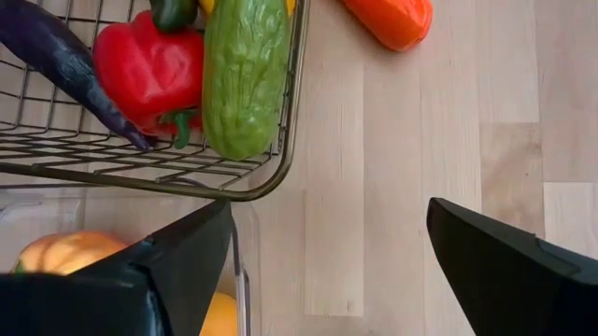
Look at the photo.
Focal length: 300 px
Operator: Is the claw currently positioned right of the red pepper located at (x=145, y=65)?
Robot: Yes.
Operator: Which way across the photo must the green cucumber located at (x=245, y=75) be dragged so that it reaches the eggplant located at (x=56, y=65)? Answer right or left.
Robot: Left.
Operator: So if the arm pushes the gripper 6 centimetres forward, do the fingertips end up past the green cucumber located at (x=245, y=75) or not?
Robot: No.
